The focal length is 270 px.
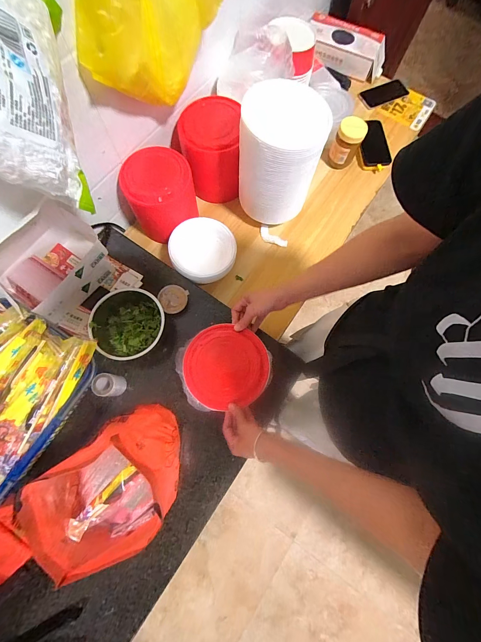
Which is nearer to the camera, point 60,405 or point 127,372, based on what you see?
point 60,405

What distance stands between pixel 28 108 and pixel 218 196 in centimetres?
48.2

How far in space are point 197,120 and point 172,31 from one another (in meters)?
0.15

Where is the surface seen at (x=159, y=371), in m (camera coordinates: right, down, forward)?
(-0.178, 0.110, 0.598)

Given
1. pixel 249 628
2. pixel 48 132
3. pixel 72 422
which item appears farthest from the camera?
pixel 249 628

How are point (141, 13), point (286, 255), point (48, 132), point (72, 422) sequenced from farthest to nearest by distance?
1. point (286, 255)
2. point (72, 422)
3. point (141, 13)
4. point (48, 132)

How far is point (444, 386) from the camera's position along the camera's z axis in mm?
231

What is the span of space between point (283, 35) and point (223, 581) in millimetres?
1852

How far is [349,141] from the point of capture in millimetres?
733

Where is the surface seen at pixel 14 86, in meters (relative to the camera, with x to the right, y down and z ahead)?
(-0.240, -0.249, 0.291)

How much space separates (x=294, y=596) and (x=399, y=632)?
1.412ft

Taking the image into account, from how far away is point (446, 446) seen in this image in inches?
11.15

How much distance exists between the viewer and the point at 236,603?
112.5 centimetres

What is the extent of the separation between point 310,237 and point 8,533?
2.937ft

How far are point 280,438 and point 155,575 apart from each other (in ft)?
1.11

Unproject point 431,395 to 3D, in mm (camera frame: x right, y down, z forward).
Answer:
(171, 67, 246)

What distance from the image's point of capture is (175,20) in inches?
18.29

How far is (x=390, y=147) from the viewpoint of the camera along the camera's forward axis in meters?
0.88

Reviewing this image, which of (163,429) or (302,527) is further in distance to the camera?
(302,527)

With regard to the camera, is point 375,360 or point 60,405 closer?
point 375,360

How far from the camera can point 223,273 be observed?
2.156ft

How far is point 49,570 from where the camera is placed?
1.202 ft

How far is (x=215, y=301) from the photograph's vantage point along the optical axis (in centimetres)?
62.4
